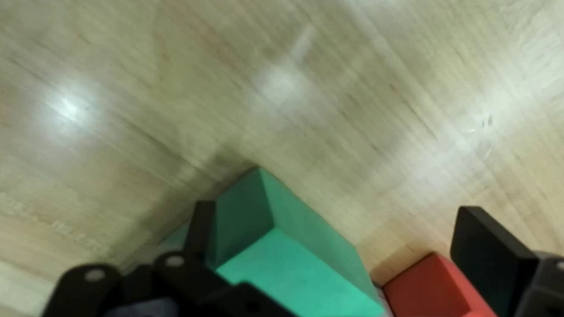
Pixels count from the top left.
* **closer: the point at (130, 303) or the point at (413, 307):** the point at (130, 303)
* **range the point at (316, 215) to the point at (413, 307):** 7.2 cm
* **closer to viewer the point at (316, 215) vs the point at (67, 304):** the point at (67, 304)
